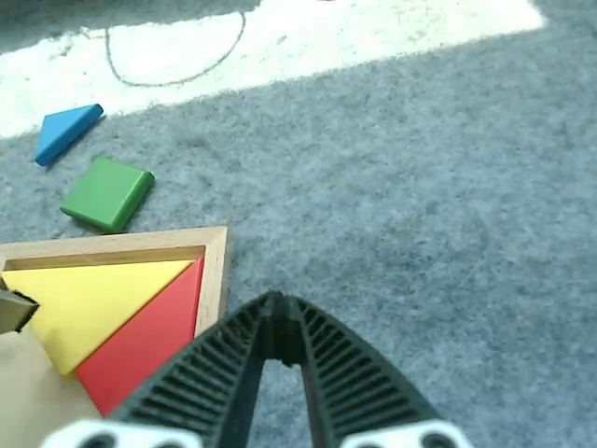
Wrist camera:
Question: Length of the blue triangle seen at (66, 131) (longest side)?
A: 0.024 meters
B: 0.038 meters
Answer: B

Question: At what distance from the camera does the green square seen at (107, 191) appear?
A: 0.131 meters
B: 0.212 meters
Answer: B

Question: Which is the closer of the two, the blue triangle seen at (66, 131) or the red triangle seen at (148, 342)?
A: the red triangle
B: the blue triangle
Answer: A

